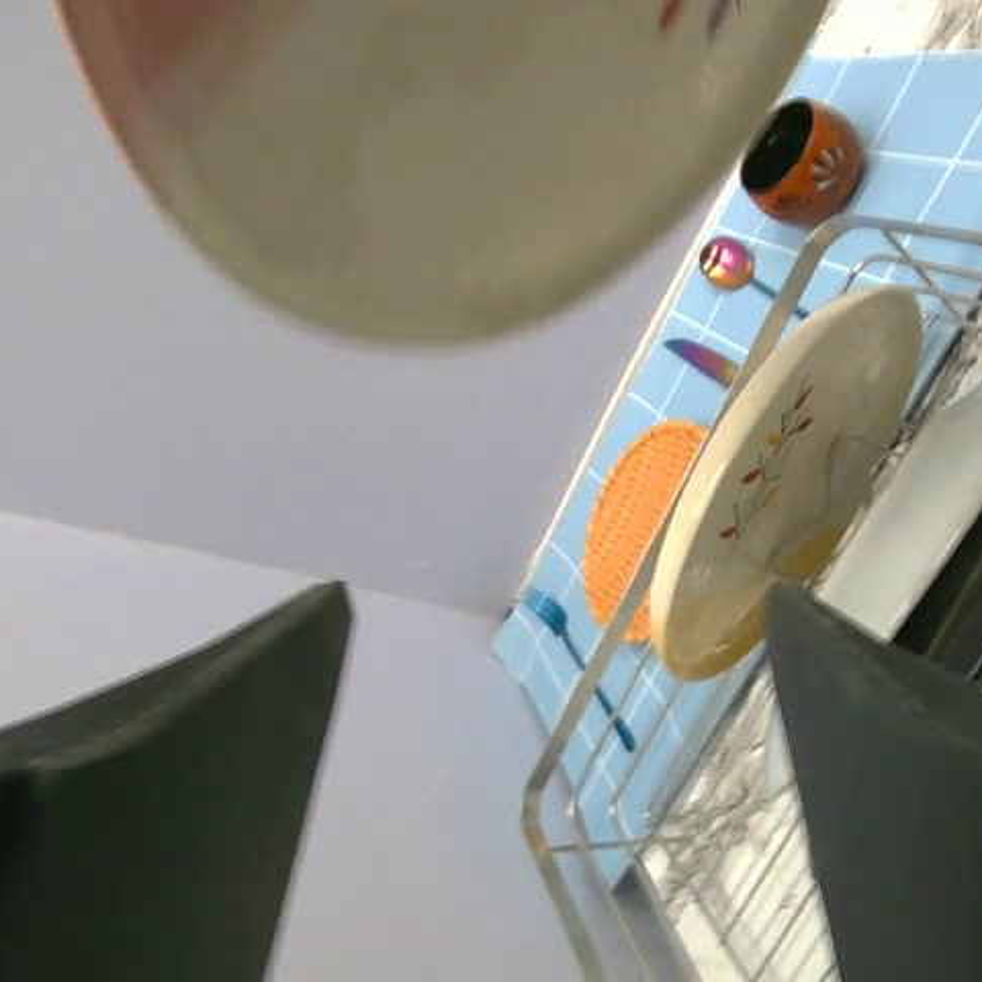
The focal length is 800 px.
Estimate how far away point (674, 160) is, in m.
0.25
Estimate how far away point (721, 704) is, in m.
0.54
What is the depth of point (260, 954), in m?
0.11
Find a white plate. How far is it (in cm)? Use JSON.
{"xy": [778, 485], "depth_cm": 35.2}
